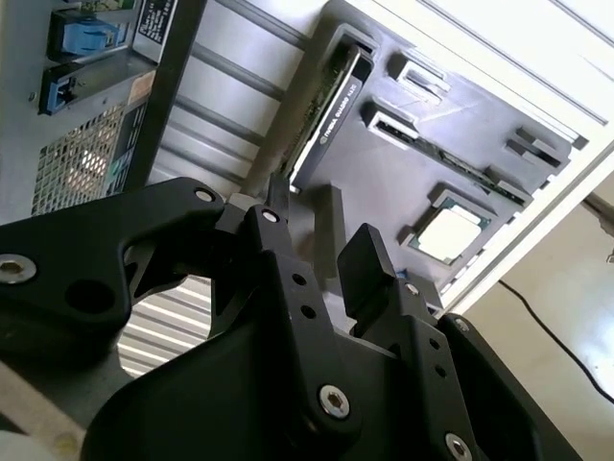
> how far away is the gpu at [326, 107] from the camera in this shot
Use metres. Round it. Digits only.
0.21
> Of the surface at [184, 404] and the surface at [513, 248], which sits deeper in the scene?
surface at [513, 248]
> Let me know the depth of the surface at [534, 21]. Use metres. Round it. Digits only.
0.25
> Kindly provide the distance between the gpu at [326, 107] and the surface at [534, 21]. Use metres. Round it. Digits only.
0.16
> I need to know which is nearer the camera, the surface at [536, 378] or the surface at [465, 244].
surface at [465, 244]
> Tell me: the surface at [427, 238] or the surface at [351, 63], which is nearer the camera?
surface at [351, 63]
> what's the real distance the surface at [351, 63] to the surface at [427, 238]
Use metres. Round it. Digits only.
0.17
